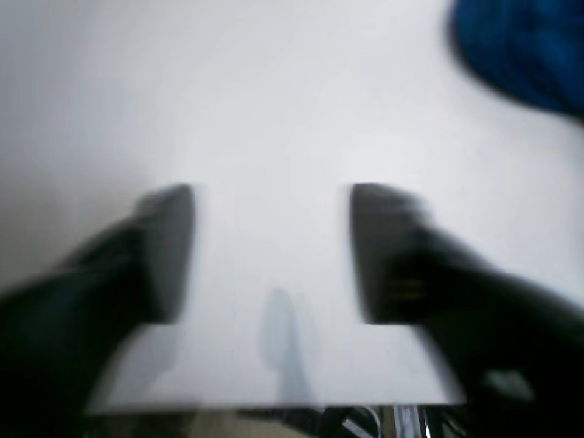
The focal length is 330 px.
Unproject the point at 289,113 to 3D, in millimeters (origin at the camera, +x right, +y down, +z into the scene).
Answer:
(-2, -74, 232)

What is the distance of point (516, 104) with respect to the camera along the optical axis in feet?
0.725

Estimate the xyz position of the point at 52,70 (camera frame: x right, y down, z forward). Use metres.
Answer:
(-0.192, -0.119, 0.256)

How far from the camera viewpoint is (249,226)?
0.219 metres

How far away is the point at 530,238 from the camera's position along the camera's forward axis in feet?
0.666

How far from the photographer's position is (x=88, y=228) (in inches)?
8.96

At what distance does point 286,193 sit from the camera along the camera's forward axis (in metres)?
0.221

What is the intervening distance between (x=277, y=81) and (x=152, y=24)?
0.114 meters

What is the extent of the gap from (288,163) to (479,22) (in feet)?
0.535

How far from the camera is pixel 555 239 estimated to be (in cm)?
20.2

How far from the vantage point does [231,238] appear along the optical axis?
0.218 metres

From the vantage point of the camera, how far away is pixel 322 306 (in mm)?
205

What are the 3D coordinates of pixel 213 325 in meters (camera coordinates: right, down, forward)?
(-0.050, 0.068, 0.208)

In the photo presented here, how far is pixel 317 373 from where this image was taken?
19.7cm

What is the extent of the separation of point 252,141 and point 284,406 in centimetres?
17.1

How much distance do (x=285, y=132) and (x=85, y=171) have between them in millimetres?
149

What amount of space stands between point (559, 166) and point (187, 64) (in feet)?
0.856

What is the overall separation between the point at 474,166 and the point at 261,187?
137mm
